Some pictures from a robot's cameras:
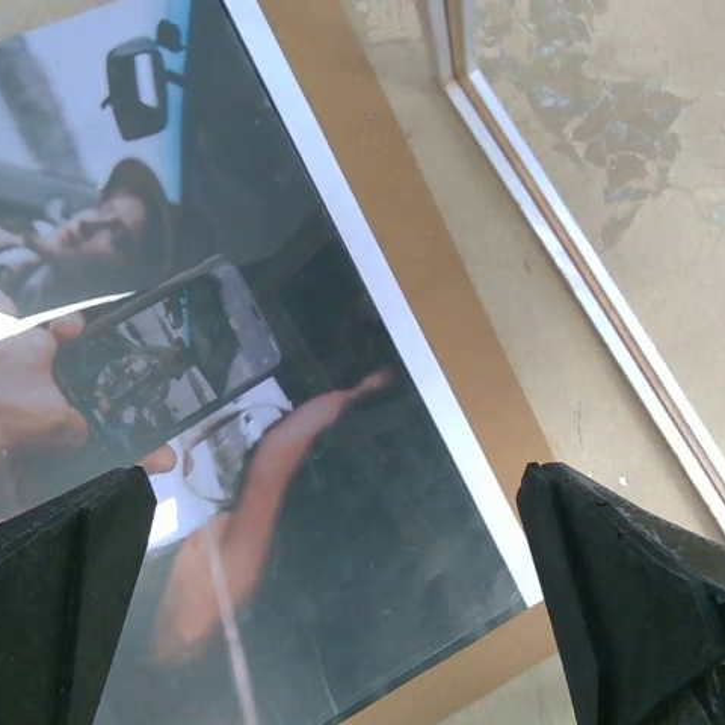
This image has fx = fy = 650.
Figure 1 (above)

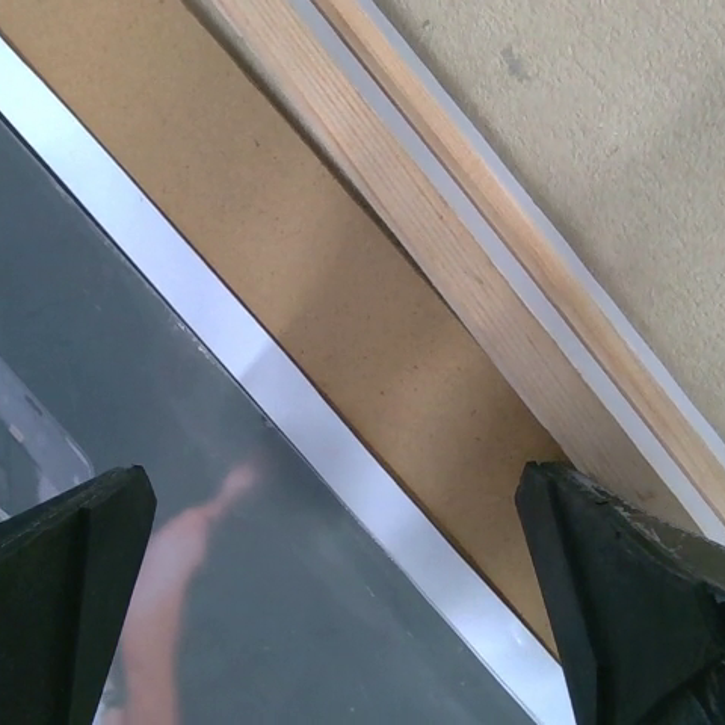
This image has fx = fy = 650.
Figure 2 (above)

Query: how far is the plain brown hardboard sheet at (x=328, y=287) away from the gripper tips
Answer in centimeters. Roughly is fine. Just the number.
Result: 5
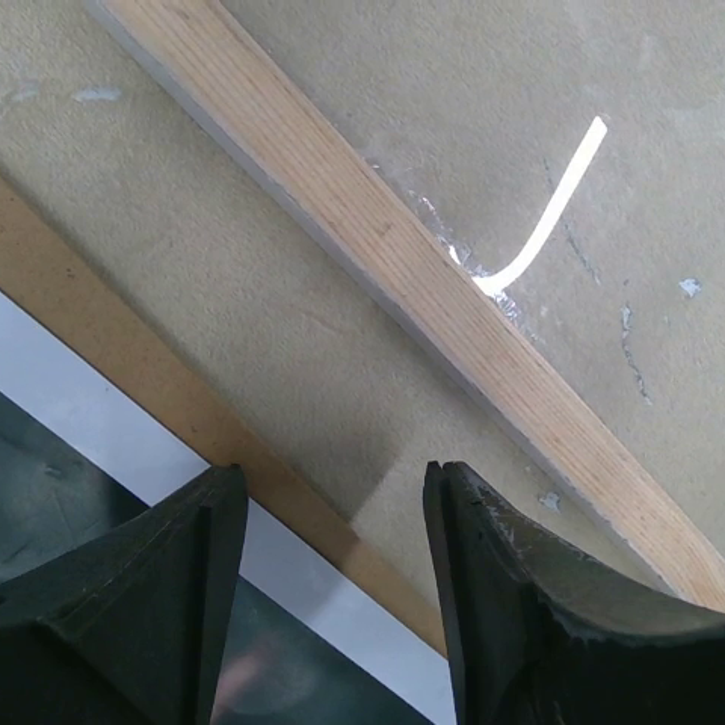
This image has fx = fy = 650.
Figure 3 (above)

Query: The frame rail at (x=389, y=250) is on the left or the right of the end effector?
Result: right
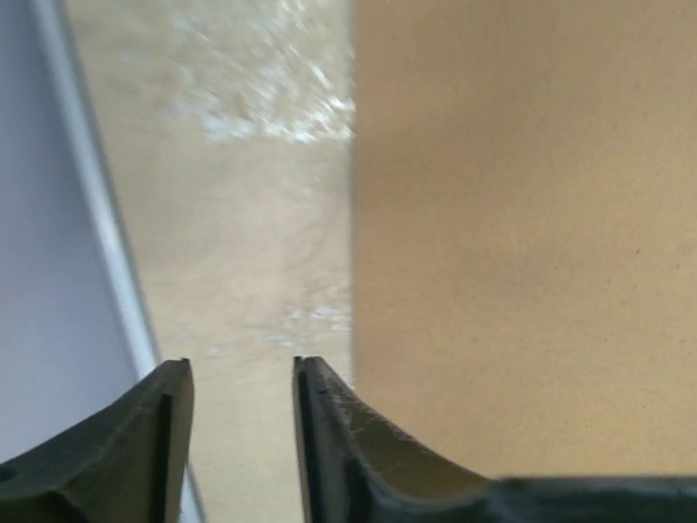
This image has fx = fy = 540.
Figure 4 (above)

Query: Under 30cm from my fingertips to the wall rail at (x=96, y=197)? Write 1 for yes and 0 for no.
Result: 1
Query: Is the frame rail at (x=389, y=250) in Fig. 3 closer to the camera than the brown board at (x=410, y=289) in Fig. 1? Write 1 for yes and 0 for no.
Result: 1
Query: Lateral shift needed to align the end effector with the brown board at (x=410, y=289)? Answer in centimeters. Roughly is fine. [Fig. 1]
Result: right by 3
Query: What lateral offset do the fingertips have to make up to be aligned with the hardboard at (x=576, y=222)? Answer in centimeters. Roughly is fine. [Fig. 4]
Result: right by 13
